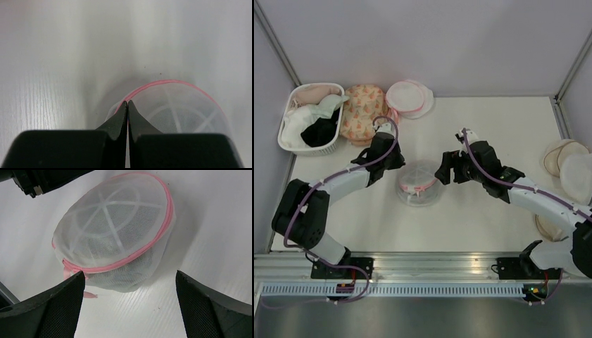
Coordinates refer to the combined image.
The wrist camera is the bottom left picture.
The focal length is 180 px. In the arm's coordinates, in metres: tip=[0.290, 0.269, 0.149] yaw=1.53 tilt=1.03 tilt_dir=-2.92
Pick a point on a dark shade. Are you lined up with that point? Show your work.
Dark shade: at (123, 266)
Spot straight below the gripper: (166, 273)
Gap right in the picture ≈ -0.029 m
Gap up in the picture ≈ 0.010 m
Picture right, in the arm's axes = (cos(yaw), sin(yaw)) = (cos(1.53), sin(1.53)) = (0.041, 0.999)
Picture up, in the arm's axes = (-sin(yaw), cos(yaw)) = (-0.999, 0.041)
Move = gap right * picture right + gap up * picture up = -0.029 * (0.041, 0.999) + 0.010 * (-0.999, 0.041) = (-0.011, -0.029) m
Goal = tip + move = (0.290, 0.269) + (-0.011, -0.029) = (0.279, 0.240) m
Length of the move = sqrt((-0.011)^2 + (-0.029)^2) = 0.031 m
Lined up (within 0.02 m)? 0.031 >= 0.02, so no
